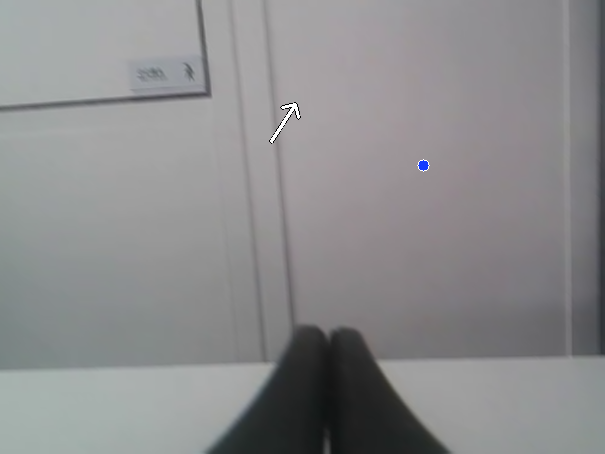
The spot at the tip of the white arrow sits 921 millimeters from the camera.
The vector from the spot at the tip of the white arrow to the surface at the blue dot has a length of 222 millimeters.
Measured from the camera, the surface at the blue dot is 911 millimeters away.
